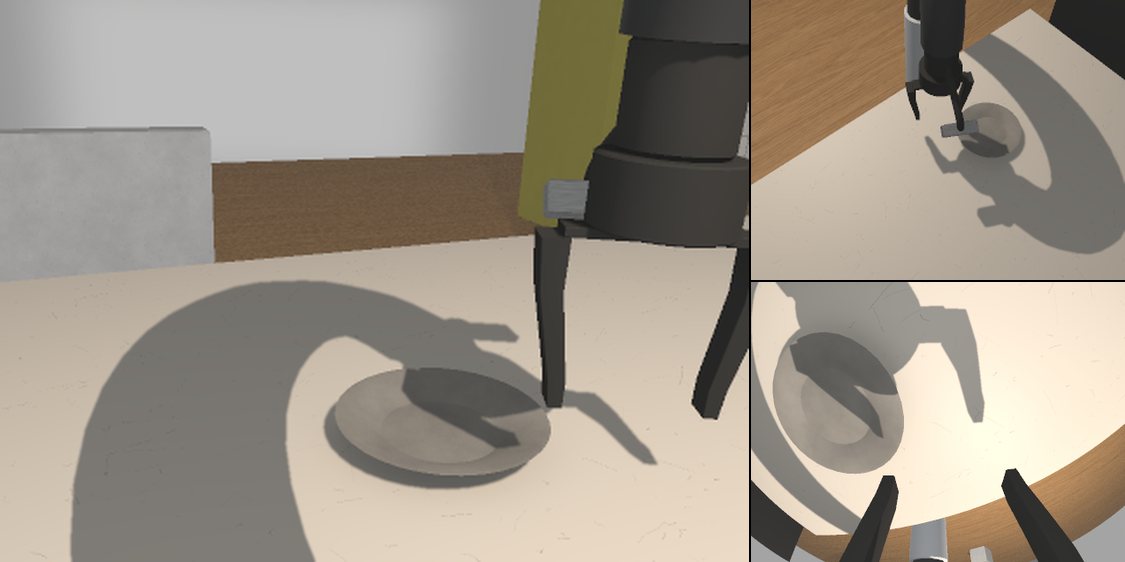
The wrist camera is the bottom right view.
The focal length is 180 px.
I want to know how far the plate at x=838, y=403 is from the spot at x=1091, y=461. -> about 177.7 centimeters
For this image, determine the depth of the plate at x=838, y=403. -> about 14.6 centimeters
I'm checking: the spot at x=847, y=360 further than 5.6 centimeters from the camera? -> yes
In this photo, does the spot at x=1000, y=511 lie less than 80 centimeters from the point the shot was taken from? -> no
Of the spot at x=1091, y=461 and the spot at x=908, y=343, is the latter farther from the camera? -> no
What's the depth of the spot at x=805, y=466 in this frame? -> about 19.4 centimeters
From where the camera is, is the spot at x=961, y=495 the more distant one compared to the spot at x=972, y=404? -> yes
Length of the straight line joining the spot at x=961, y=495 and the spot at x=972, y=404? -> about 12.8 centimeters
